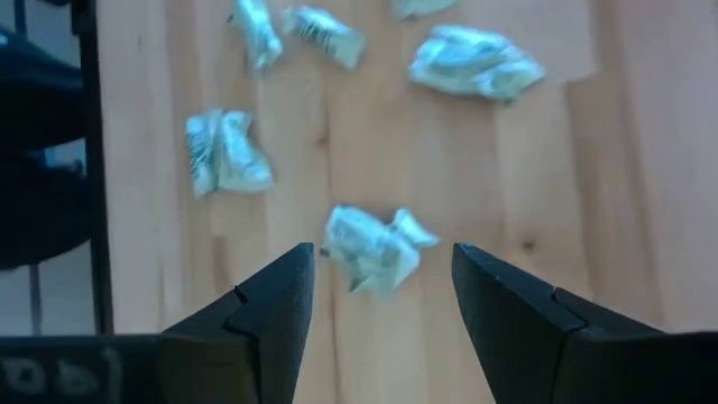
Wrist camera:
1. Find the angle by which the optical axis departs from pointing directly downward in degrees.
20 degrees
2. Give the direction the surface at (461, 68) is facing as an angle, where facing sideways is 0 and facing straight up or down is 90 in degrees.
88 degrees
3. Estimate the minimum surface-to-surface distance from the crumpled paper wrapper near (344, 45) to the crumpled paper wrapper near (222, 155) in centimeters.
5 centimeters
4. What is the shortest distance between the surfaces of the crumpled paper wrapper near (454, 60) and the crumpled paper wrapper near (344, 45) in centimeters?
3 centimeters
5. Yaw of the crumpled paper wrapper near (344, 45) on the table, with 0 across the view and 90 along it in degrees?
35 degrees
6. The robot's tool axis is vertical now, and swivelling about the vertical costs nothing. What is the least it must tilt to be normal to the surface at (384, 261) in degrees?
8 degrees
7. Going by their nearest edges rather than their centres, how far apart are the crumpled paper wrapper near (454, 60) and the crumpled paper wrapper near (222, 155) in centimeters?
9 centimeters
